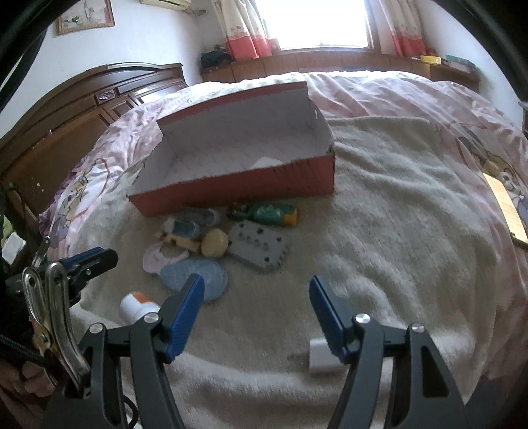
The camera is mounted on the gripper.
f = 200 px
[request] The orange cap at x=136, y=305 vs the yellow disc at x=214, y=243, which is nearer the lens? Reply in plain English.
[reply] The orange cap sits closer.
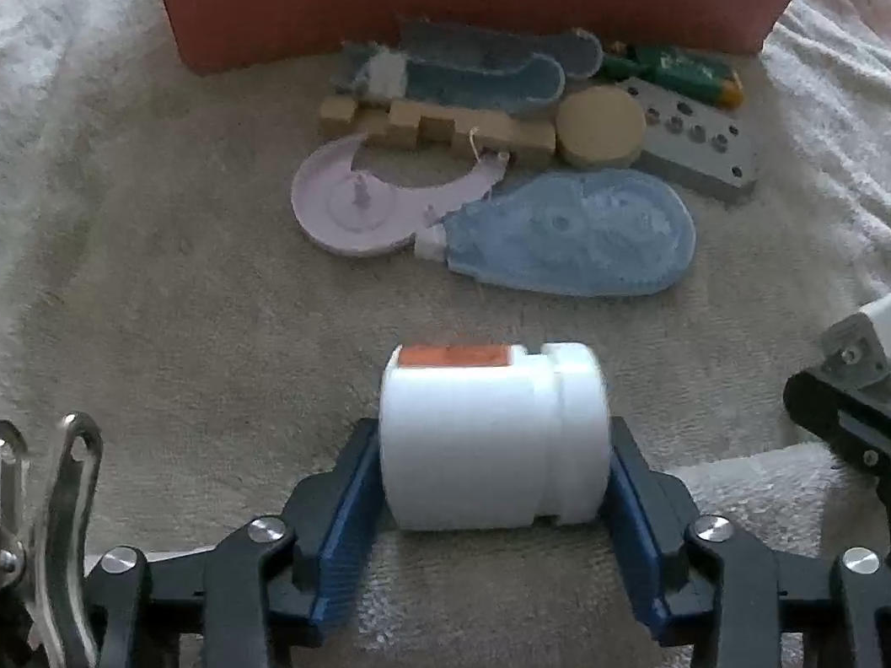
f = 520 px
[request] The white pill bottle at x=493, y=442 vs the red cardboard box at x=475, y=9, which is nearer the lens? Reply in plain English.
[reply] The white pill bottle sits closer.
